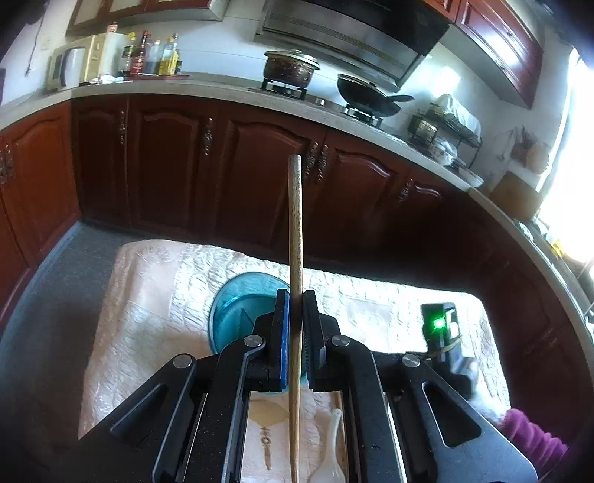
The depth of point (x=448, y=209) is 98 cm.
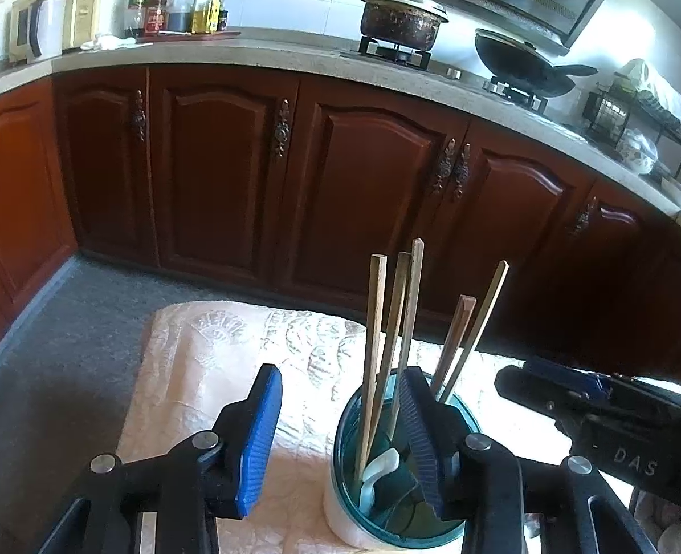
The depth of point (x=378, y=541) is 17 cm.
